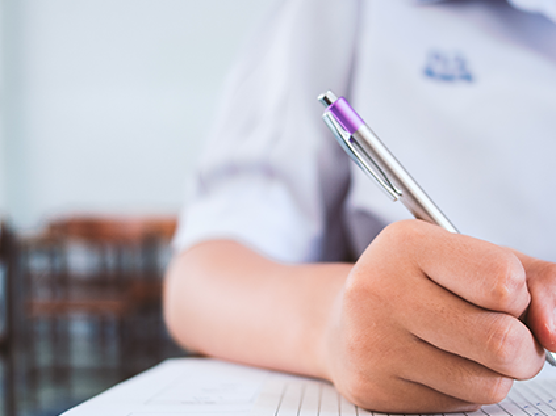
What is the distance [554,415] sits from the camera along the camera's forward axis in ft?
0.97

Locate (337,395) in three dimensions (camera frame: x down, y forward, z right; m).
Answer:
(0.10, 0.36, 0.03)

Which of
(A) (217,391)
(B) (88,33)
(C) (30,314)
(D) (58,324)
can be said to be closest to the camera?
(A) (217,391)

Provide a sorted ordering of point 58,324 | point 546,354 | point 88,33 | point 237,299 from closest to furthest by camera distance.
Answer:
point 546,354
point 237,299
point 58,324
point 88,33

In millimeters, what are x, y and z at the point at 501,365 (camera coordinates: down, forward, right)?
(68, 276, 96)

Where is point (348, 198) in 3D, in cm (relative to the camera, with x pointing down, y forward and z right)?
(-1, 57, 6)

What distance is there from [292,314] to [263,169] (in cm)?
19

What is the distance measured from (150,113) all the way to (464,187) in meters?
3.75

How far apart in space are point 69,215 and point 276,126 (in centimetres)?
373

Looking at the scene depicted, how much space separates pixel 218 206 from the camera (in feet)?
1.79

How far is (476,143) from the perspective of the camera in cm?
52

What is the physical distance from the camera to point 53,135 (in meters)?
4.22

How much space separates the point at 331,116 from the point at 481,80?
25 cm

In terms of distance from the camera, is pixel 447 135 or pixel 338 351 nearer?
pixel 338 351

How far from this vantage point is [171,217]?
382cm

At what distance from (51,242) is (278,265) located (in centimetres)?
269

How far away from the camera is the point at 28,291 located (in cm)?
323

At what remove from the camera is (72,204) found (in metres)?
4.22

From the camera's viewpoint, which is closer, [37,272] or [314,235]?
[314,235]

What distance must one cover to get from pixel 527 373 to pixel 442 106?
0.29 meters

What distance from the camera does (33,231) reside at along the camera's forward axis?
13.3 feet

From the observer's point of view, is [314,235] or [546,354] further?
[314,235]

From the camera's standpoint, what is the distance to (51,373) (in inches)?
118
